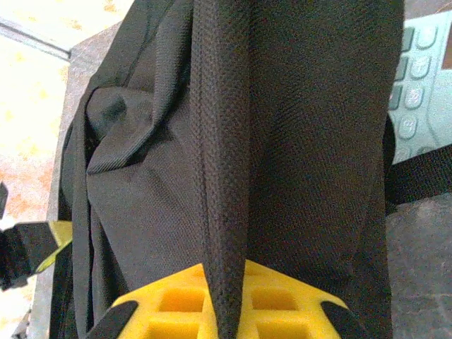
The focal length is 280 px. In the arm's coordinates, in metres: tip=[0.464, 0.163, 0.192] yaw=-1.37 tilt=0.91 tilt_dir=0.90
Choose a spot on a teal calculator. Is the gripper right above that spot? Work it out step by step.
Teal calculator: pixel (417, 78)
Spot straight below the gripper: (361, 242)
Offset right in the picture ≈ 0.052 m
Offset up in the picture ≈ 0.125 m
Picture right, in the arm's axes = (cos(yaw), sin(yaw)) = (cos(-1.37), sin(-1.37)) = (0.199, -0.980)
Picture up, in the arm's axes = (-sin(yaw), cos(yaw)) = (0.980, 0.199)
Move = offset right × picture right + offset up × picture up = 0.052 × (0.199, -0.980) + 0.125 × (0.980, 0.199) = (0.133, -0.026) m
Target = tip + move = (0.464, 0.163) + (0.133, -0.026) = (0.597, 0.137) m
Length of the move = √(0.133² + (-0.026)²) = 0.136 m
Lined up (within 0.02 m)? 0.136 ≥ 0.02, so no
